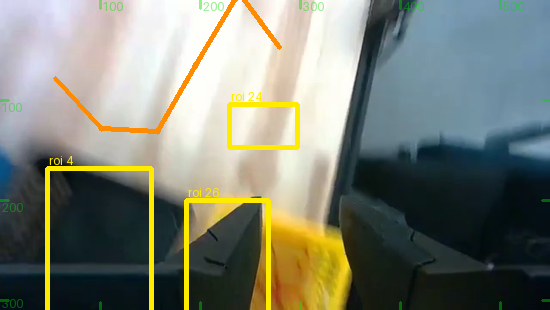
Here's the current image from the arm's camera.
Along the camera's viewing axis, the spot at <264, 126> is 26.7 centimetres out.
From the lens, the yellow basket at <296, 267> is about 24.9 centimetres away.
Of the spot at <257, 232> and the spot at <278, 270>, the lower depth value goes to the spot at <257, 232>.
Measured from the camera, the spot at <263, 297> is 24.2 centimetres away.
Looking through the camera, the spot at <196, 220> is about 24.3 centimetres away.
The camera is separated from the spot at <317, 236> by 21.1 centimetres.
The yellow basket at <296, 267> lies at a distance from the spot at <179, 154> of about 14.4 centimetres.
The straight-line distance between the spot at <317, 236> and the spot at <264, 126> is 11.4 centimetres.
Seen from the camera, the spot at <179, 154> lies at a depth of 24.5 centimetres.
